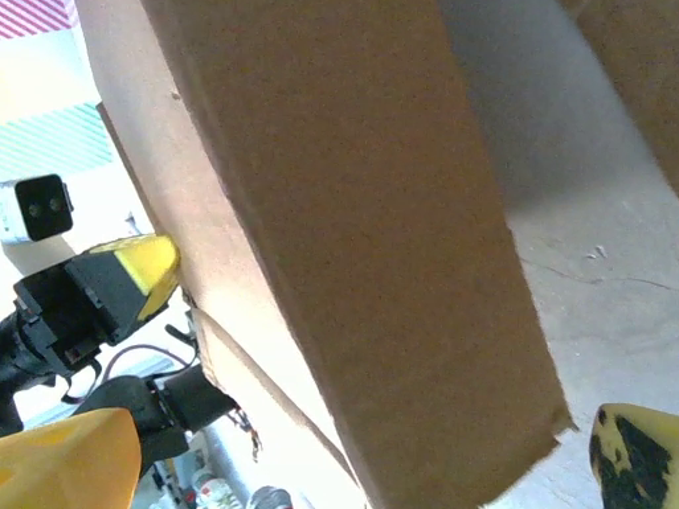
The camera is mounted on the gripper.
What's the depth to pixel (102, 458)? 8.5 centimetres
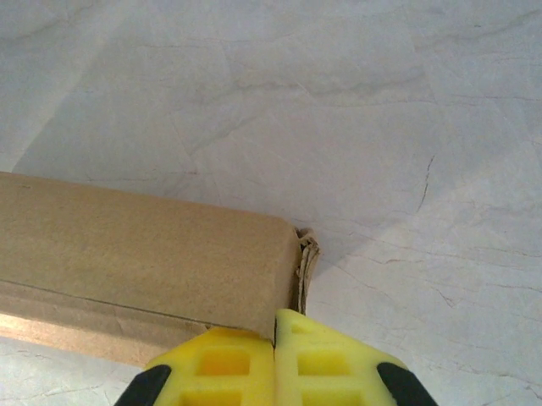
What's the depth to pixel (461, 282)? 25.1 centimetres
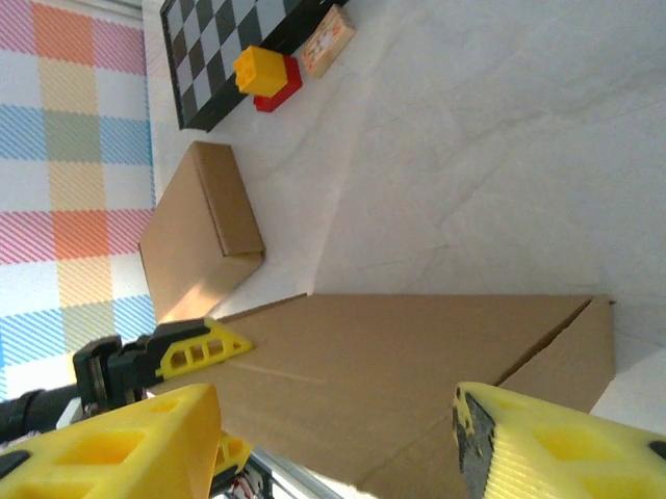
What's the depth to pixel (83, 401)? 22.3 centimetres
